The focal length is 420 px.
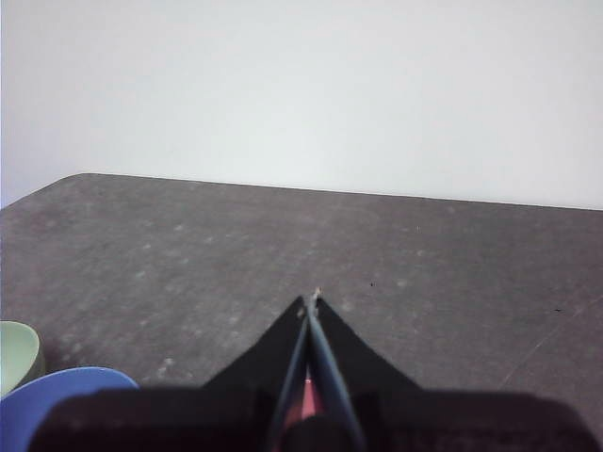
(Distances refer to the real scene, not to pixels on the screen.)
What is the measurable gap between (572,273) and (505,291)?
103 mm

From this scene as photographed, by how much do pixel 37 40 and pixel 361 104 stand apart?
2.203 feet

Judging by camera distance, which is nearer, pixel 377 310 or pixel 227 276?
pixel 377 310

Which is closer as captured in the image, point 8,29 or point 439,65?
point 439,65

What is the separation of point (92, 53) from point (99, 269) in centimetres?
46.7

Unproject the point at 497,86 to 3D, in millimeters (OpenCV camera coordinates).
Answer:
(297, -218, 671)

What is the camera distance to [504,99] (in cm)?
67.8

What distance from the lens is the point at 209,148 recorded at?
0.876 meters

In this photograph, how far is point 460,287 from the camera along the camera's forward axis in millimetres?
553

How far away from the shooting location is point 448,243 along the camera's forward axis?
2.126ft

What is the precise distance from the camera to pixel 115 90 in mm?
871

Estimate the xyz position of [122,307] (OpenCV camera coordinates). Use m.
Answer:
(-0.247, 0.109, 0.563)

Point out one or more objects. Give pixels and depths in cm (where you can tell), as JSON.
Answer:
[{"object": "blue bowl", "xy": [36, 403], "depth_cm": 36.1}, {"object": "green bowl", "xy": [17, 353], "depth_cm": 43.7}, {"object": "red bowl", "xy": [308, 398]}]

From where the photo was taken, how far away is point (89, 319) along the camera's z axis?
1.792 ft

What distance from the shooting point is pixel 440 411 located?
0.055 m

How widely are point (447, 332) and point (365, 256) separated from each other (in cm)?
17.9

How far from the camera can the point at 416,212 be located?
740mm

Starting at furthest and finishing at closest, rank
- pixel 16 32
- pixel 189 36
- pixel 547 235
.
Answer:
pixel 16 32, pixel 189 36, pixel 547 235
